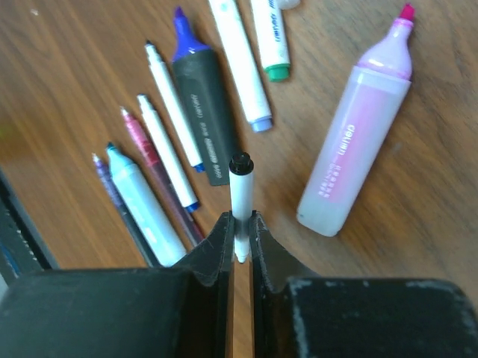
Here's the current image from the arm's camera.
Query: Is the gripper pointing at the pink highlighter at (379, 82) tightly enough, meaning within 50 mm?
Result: No
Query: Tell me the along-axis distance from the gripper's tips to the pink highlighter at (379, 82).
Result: Estimated 25 mm.
